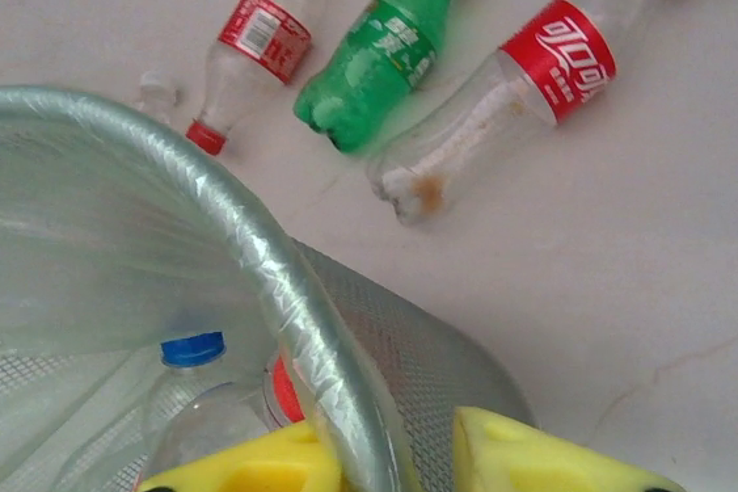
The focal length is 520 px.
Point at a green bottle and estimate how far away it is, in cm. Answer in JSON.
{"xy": [378, 59], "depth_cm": 34.9}
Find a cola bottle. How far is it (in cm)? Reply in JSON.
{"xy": [509, 92], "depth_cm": 30.8}
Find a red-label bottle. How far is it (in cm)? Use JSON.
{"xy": [254, 46], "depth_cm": 39.2}
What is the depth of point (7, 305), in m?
0.205
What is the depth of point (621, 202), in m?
0.327
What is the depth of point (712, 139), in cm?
31.4
